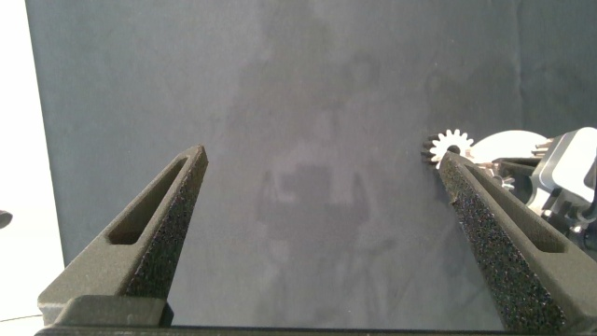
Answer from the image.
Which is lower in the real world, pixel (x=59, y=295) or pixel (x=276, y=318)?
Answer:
It's pixel (x=276, y=318).
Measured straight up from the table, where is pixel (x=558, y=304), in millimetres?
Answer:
It's 308 mm up.
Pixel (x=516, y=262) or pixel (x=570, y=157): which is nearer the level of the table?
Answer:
It's pixel (x=570, y=157).
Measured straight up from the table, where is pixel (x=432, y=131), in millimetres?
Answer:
It's 0 mm up.
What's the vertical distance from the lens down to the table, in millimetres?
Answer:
It's 374 mm up.
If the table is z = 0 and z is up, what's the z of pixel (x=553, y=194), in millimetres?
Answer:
Its height is 136 mm.
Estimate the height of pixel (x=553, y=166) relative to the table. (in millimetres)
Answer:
Its height is 147 mm.
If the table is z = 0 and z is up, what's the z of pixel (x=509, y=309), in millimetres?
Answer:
Its height is 291 mm.
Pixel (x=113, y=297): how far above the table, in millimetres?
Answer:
It's 314 mm up.
